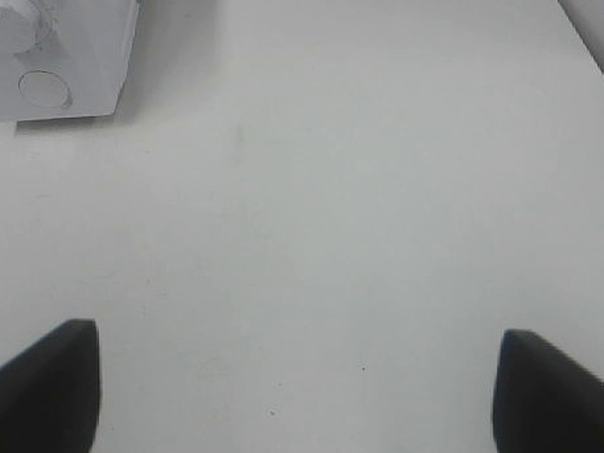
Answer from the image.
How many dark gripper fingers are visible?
Two
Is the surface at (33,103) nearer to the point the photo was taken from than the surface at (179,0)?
Yep
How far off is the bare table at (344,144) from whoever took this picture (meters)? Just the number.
0.505
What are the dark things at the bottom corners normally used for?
Gripping objects
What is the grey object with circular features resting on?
It is resting on the pale, flat surface.
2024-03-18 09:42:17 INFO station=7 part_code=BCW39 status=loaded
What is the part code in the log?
The part code is BCW39.
